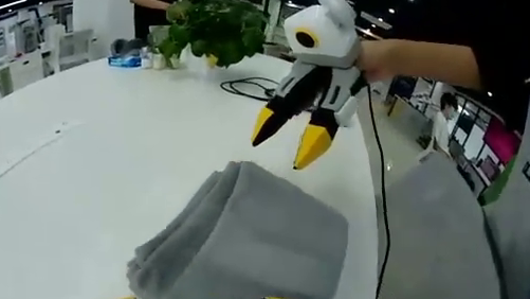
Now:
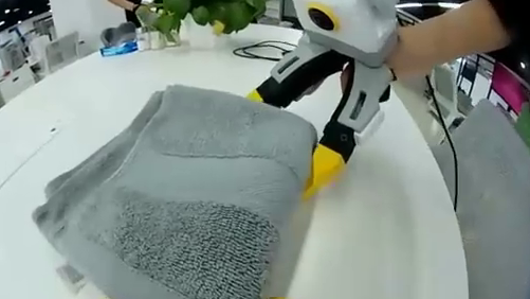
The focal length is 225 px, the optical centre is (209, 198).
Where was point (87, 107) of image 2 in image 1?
[88, 116]
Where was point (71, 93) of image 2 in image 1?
[77, 98]
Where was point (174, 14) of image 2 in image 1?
[176, 42]
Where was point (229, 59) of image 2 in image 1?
[216, 92]
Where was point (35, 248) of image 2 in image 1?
[37, 215]
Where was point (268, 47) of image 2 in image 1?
[251, 84]
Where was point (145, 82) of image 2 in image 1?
[138, 103]
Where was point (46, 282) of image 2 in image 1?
[41, 238]
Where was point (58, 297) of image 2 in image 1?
[49, 248]
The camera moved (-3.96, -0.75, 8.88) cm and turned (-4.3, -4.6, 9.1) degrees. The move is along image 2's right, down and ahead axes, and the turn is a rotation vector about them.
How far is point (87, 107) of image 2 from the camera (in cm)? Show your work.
Same point in image 1: (88, 116)
Lens distortion: too large to triangulate
Depth by eye ≈ 32.8 cm
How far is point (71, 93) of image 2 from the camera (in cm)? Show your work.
Same point in image 1: (77, 98)
Lens distortion: too large to triangulate
Depth by eye ≈ 40.3 cm
